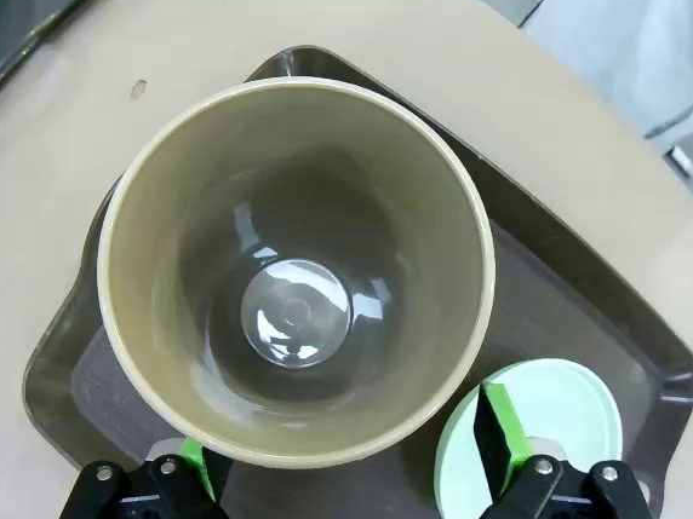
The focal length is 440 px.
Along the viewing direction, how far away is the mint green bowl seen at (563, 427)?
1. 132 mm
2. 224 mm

2

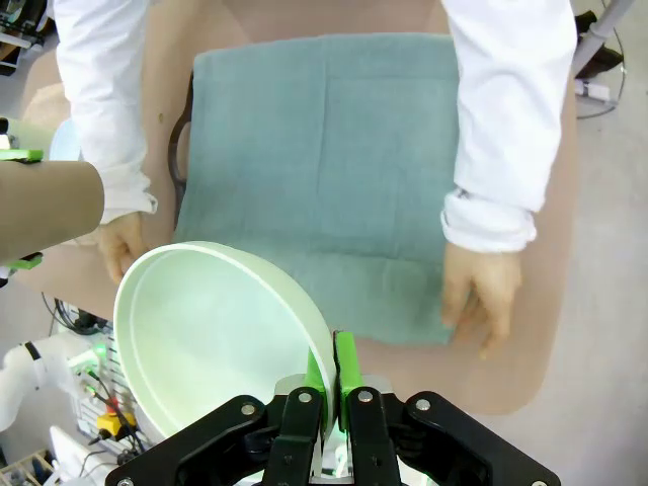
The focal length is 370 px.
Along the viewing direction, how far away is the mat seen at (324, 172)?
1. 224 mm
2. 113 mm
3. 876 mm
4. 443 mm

4

